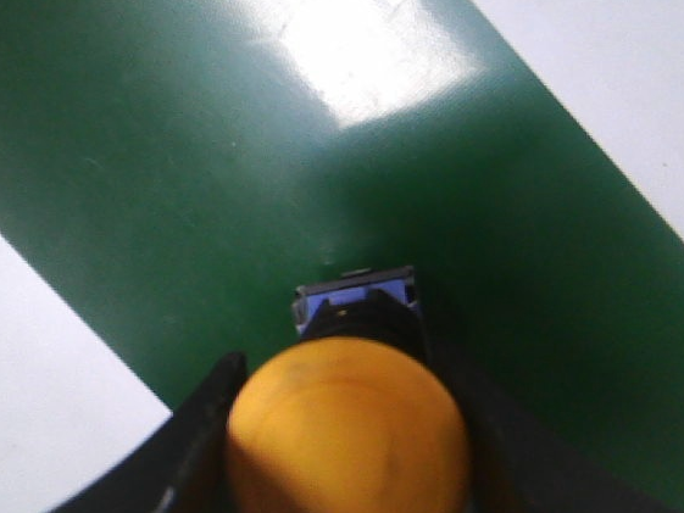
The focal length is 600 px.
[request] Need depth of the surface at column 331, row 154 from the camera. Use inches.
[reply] 7 in.
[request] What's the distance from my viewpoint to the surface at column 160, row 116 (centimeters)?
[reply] 17 cm.
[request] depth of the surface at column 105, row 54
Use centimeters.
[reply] 17 cm.
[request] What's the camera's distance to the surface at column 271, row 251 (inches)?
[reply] 7 in.
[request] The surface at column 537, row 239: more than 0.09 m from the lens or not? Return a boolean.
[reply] True
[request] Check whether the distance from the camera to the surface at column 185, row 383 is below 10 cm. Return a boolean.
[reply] False
